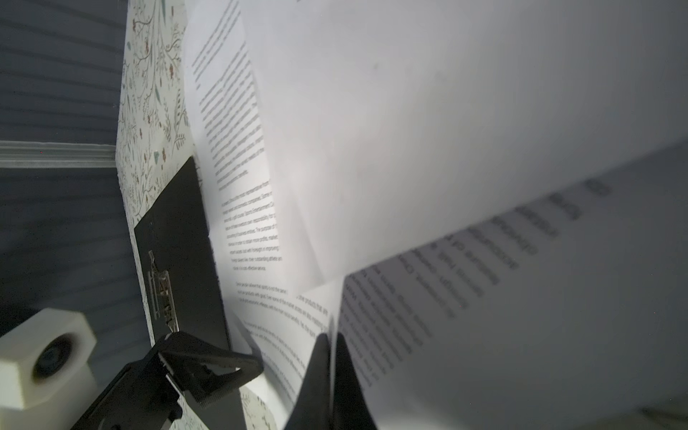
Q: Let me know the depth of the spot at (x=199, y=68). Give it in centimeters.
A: ~18.6 cm
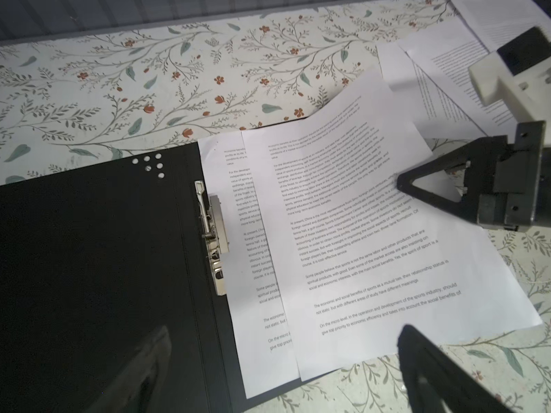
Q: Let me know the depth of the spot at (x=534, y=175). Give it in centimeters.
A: ~14.4 cm
